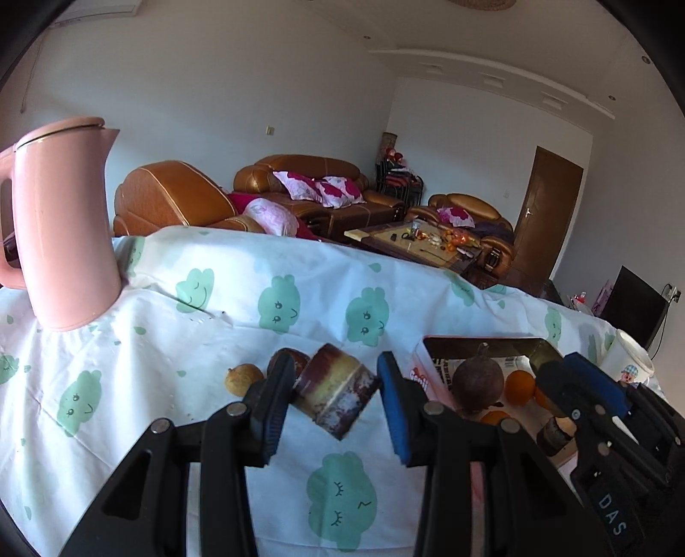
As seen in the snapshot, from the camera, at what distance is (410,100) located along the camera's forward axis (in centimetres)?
355.3

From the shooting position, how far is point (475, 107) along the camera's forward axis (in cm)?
304.5

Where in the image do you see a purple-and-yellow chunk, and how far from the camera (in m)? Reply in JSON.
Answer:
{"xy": [335, 390], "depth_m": 0.094}

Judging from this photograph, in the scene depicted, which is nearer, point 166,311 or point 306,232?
point 166,311

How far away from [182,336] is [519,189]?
4.61m

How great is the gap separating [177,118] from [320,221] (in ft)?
5.26

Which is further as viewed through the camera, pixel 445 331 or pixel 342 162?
pixel 342 162

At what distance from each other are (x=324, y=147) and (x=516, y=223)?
3213mm

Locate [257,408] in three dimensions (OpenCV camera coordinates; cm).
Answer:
(-2.6, 3.8, 7.8)

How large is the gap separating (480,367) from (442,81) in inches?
197.49

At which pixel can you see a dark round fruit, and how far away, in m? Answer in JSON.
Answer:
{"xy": [477, 381], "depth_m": 0.183}

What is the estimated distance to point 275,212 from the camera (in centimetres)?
125.7

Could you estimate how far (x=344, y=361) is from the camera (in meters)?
0.10

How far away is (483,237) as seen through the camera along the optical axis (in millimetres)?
2998

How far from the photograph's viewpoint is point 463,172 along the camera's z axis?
3.59 m

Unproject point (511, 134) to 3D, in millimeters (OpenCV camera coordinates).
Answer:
(2836, -2542, 2903)

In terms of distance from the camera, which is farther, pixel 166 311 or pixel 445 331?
pixel 445 331

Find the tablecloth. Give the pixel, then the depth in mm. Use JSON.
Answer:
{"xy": [215, 343], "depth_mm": 220}

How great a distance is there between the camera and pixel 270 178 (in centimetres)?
224.3

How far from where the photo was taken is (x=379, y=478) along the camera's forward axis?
0.14m
